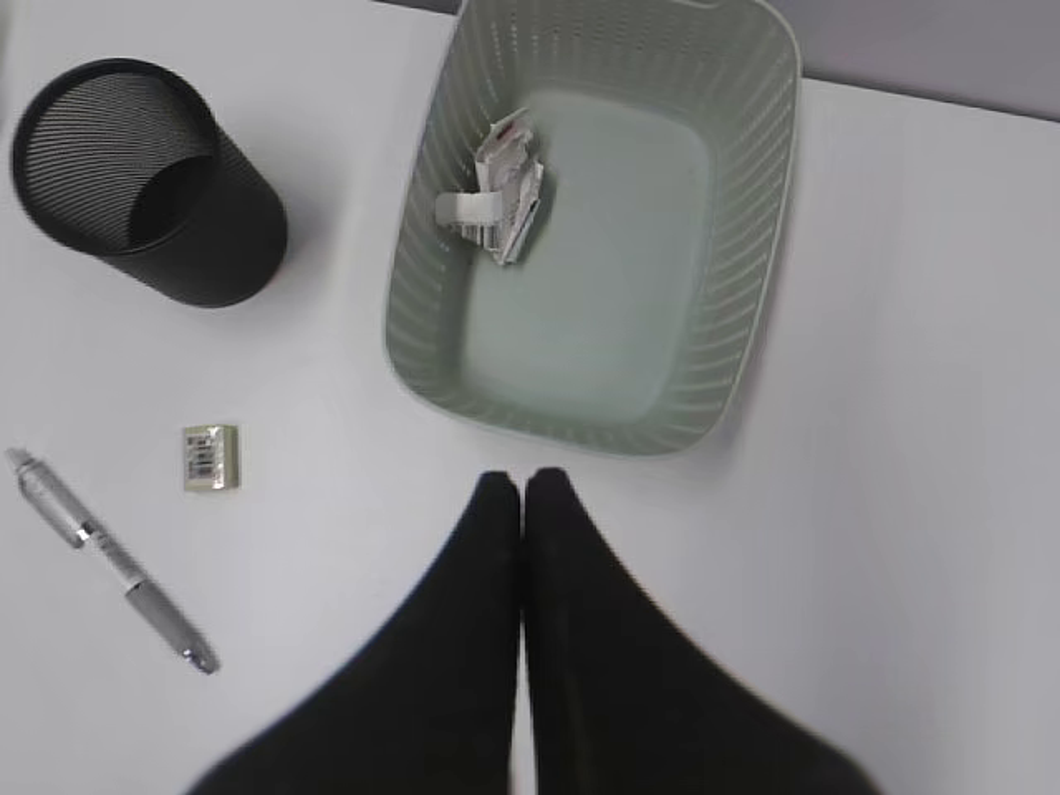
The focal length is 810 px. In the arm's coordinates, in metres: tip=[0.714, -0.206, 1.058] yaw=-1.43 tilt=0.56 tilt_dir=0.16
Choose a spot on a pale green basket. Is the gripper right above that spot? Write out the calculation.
Pale green basket: pixel (608, 343)
Where the gripper would land: (524, 496)
Offset right in the picture ~ 0.042 m
Offset up in the picture ~ 0.074 m
Picture right, in the arm's axes = (cos(yaw), sin(yaw)) = (cos(-1.43), sin(-1.43)) = (0.140, -0.990)
Picture up, in the arm's axes = (-sin(yaw), cos(yaw)) = (0.990, 0.140)
Move = offset right * picture right + offset up * picture up = 0.042 * (0.140, -0.990) + 0.074 * (0.990, 0.140) = (0.079, -0.031) m
New position = tip + move = (0.714, -0.206) + (0.079, -0.031) = (0.793, -0.237) m
Length of the move = sqrt(0.079**2 + (-0.031)**2) = 0.085 m
Lined up (within 0.02 m)? 0.085 >= 0.02, so no
